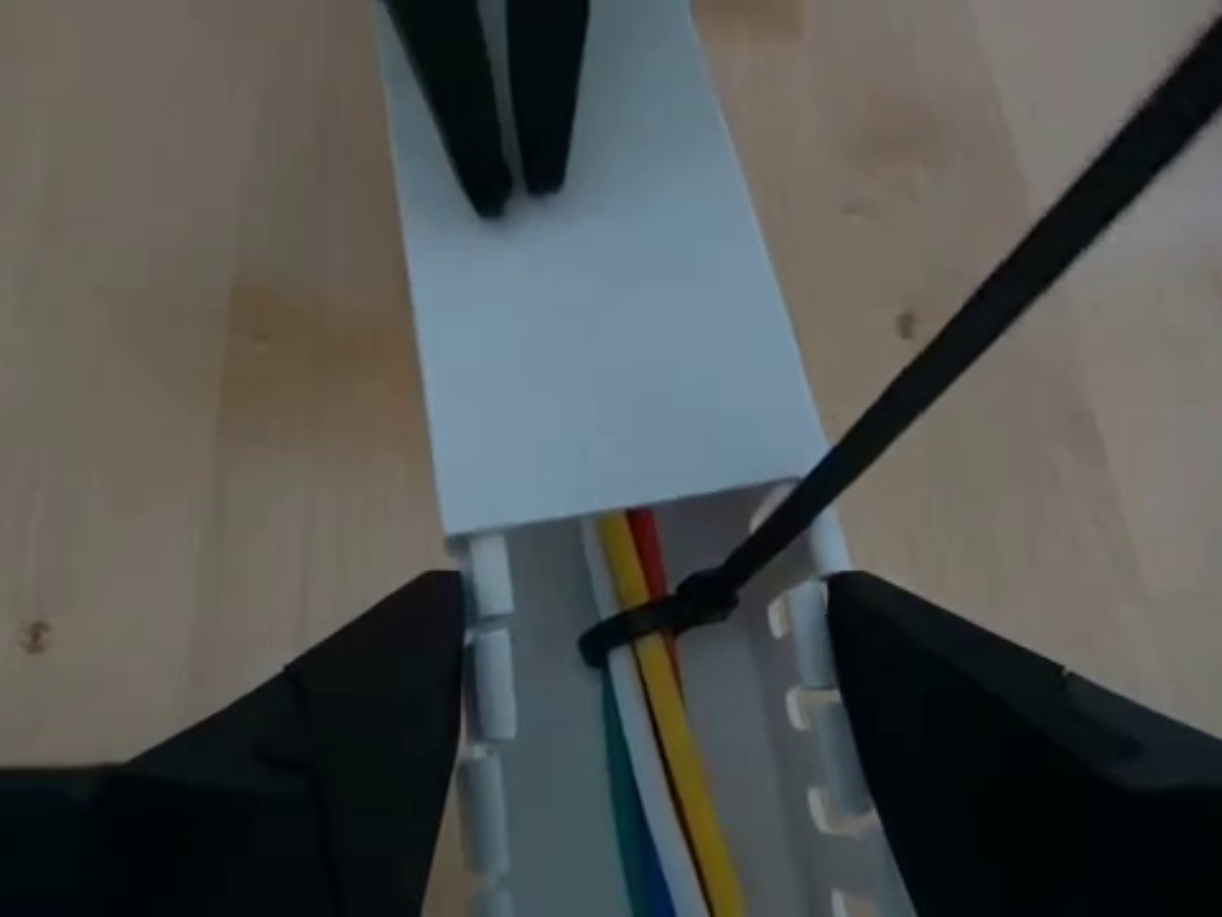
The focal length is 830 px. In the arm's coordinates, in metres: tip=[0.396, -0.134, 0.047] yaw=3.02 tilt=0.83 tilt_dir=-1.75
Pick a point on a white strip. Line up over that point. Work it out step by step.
White strip: pixel (625, 676)
Spot straight below the gripper: (623, 638)
Gap right in the image ≈ 0.001 m
Gap up in the image ≈ -0.005 m
Image right, in the arm's axes = (cos(yaw), sin(yaw)) = (cos(3.02), sin(3.02)) = (-0.993, 0.121)
Image up, in the arm's axes = (-sin(yaw), cos(yaw)) = (-0.121, -0.993)
Move = gap right × image right + gap up × image up = 0.001 × (-0.993, 0.121) + (-0.005) × (-0.121, -0.993) = (0.000, 0.005) m
New position = tip + move = (0.396, -0.134) + (0.000, 0.005) = (0.396, -0.129) m
Length of the move = √(0.000² + 0.005²) = 0.005 m
Lined up already (within 0.02 m)? 0.005 < 0.02, so yes
